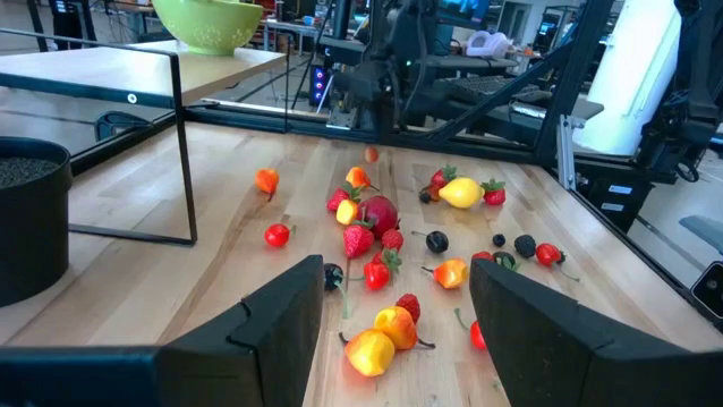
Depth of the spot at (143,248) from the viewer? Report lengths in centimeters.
The depth is 36.5 cm.
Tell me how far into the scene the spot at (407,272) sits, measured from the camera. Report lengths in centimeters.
The camera is 39.2 cm from the spot at (407,272).
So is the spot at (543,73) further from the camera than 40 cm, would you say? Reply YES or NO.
YES
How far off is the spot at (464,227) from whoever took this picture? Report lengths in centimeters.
I'd say 49.4 cm.
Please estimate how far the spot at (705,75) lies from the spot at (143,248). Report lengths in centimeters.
I'd say 93.1 cm.
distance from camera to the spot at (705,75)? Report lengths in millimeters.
Maybe 655 mm.
